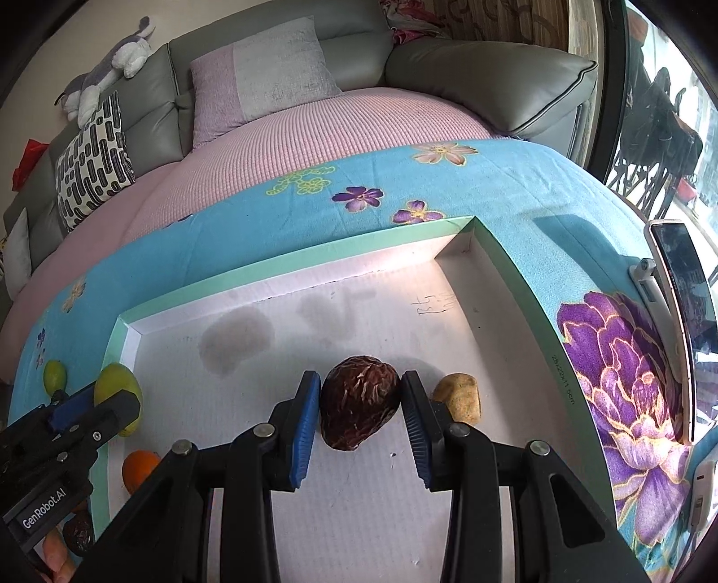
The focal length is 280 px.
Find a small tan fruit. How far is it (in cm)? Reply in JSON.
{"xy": [457, 389], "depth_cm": 10.9}
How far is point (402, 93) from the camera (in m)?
0.459
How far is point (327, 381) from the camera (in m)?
0.115
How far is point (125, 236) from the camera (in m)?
0.372
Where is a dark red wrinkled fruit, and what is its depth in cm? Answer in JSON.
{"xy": [360, 397], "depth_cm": 10.5}
